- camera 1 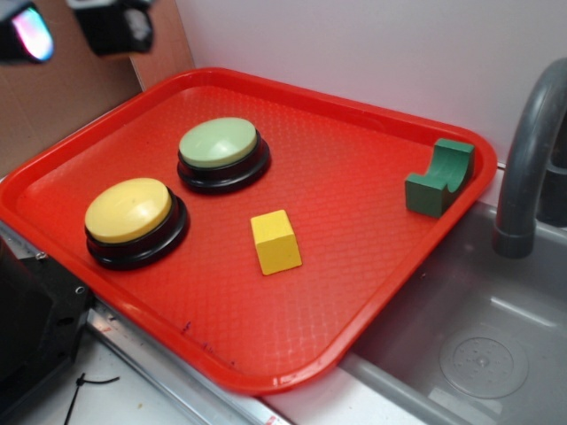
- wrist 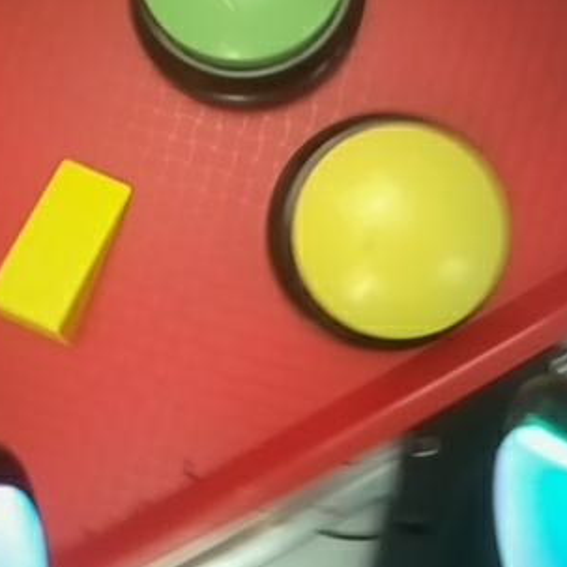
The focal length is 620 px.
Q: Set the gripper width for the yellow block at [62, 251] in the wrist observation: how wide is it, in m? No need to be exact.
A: 0.03 metres
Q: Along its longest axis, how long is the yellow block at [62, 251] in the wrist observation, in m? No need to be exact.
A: 0.06 metres
